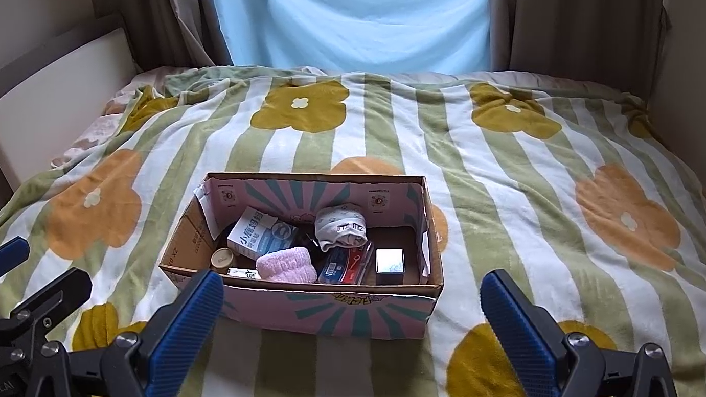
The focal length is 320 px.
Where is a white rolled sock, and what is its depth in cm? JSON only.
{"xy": [342, 227], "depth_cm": 39.2}
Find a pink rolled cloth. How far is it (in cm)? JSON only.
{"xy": [286, 268], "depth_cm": 35.5}
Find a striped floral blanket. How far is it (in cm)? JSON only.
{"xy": [528, 194], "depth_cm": 48.2}
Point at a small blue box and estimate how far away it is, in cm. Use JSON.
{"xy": [390, 260], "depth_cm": 37.9}
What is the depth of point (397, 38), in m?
1.098
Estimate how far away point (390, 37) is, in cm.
109.9
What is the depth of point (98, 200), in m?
0.487
